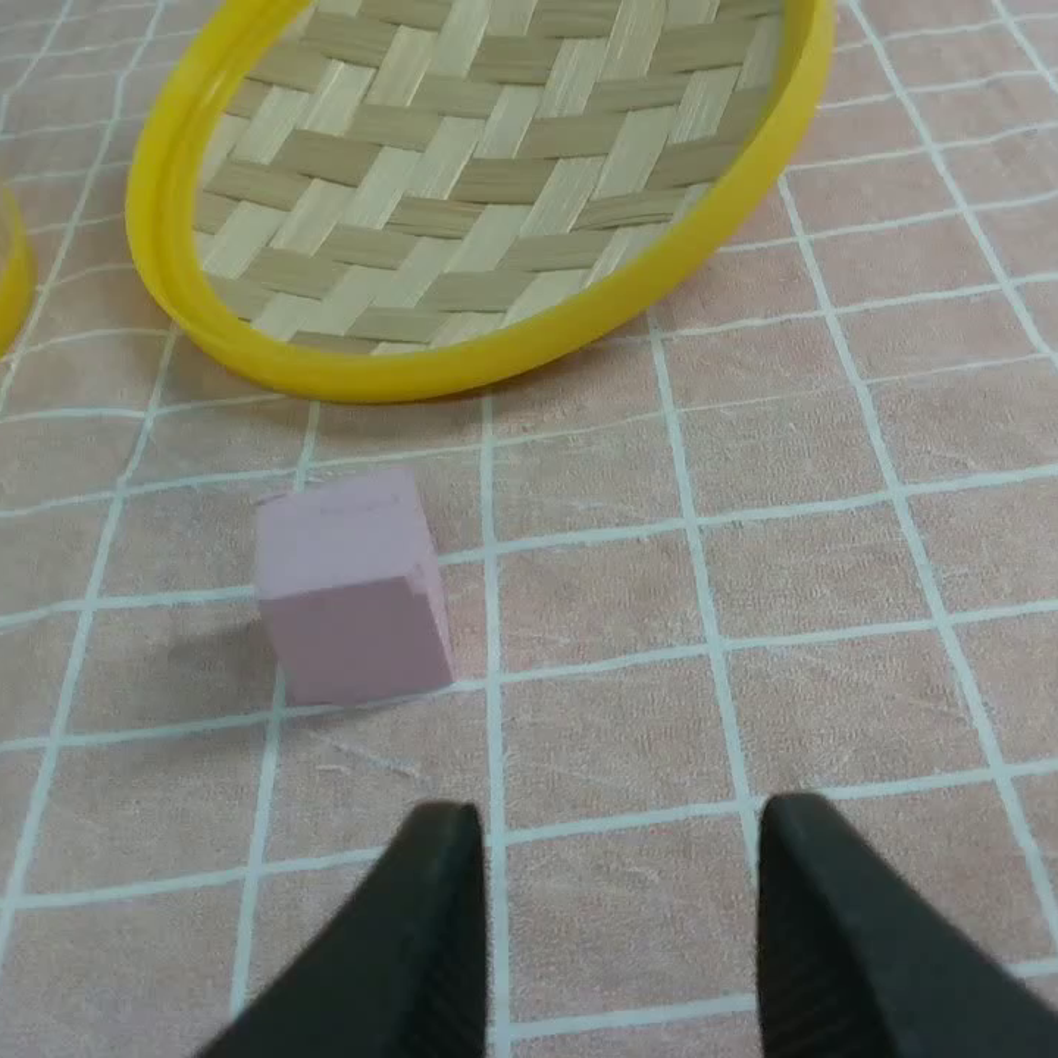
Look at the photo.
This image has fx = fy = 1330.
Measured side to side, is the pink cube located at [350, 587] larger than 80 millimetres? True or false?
false

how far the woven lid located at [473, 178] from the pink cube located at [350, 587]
193 millimetres

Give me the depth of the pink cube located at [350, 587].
264 millimetres

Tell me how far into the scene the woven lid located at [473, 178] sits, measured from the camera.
412 millimetres

